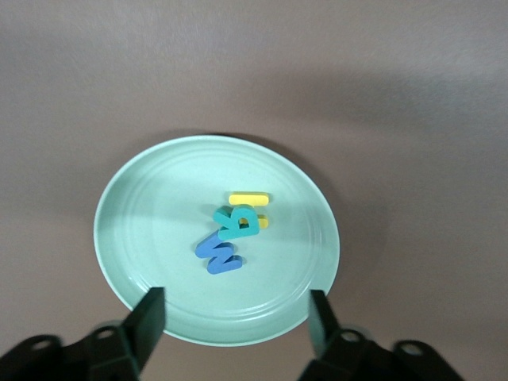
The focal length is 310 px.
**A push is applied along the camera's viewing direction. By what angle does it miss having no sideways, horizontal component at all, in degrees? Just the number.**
22

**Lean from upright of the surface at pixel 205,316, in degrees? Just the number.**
68

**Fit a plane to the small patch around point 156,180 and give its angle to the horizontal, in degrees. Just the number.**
16

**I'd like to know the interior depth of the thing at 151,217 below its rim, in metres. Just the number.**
0.020

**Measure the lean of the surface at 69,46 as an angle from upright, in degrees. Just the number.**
90

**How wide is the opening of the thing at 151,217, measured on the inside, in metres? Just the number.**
0.192

